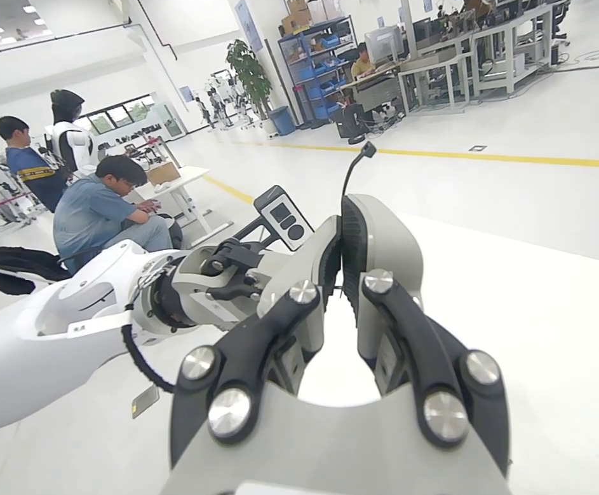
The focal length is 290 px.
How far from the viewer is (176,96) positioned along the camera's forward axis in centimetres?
648.1

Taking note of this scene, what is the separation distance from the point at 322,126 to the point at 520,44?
122.51 inches

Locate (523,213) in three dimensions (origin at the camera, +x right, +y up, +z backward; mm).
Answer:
(1366, 204, -1522)

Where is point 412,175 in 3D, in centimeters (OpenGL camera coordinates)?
(103.9, 65.5, -239.8)

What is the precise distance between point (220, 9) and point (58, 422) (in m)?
7.582

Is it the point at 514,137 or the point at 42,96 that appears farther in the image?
the point at 42,96

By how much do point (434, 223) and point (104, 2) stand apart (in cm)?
810.6

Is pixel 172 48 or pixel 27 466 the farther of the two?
pixel 172 48

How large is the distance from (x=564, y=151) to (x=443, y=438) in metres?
2.698

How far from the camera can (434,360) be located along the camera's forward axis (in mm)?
66

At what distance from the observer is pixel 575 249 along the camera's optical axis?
1.218m

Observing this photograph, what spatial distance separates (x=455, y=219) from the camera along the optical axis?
1729 millimetres

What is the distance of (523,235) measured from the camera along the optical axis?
4.619 ft

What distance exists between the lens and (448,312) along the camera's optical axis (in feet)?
1.634

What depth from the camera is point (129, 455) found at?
144.4cm

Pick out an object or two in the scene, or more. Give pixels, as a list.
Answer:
- zip tie [368,149]

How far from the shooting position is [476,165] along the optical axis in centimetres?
212.2

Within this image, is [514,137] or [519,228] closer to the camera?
[519,228]
